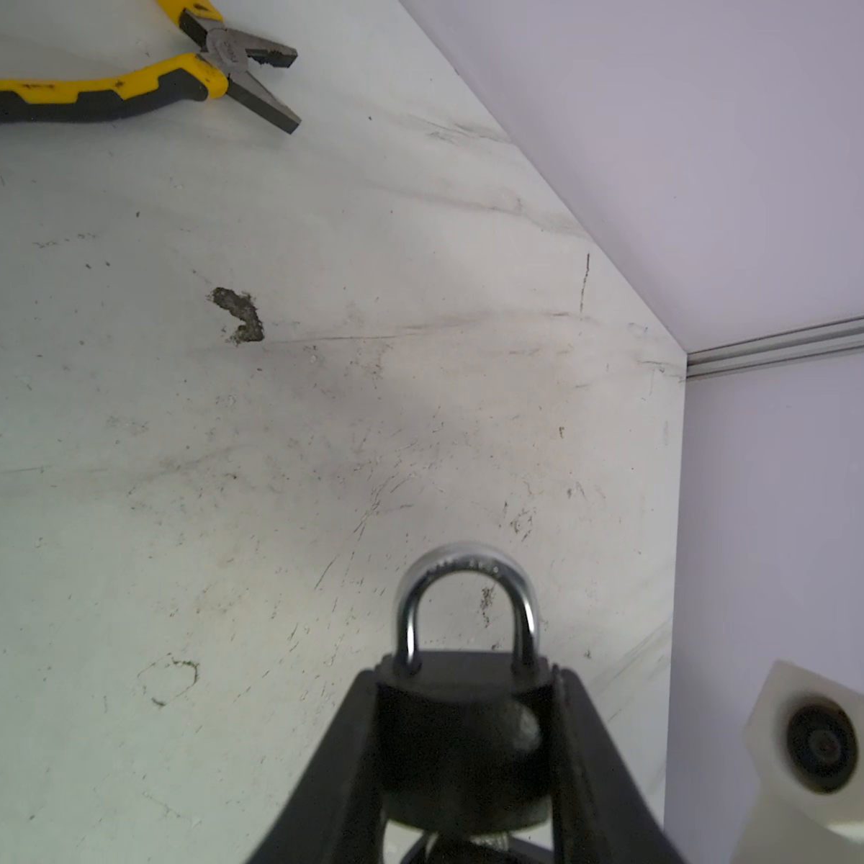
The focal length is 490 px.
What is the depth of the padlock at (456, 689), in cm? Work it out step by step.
Real span ≈ 3.1 cm
Endpoints: (377, 691), (552, 688)
Span in pixels = √((552 − 377)² + (691 − 688)²) = 175 px
Depth = focal length × real span ÷ span in pixels = 490 × 3.1 ÷ 175 = 8.7 cm
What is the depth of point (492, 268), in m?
0.416
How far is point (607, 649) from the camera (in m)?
0.488
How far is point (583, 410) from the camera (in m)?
0.499
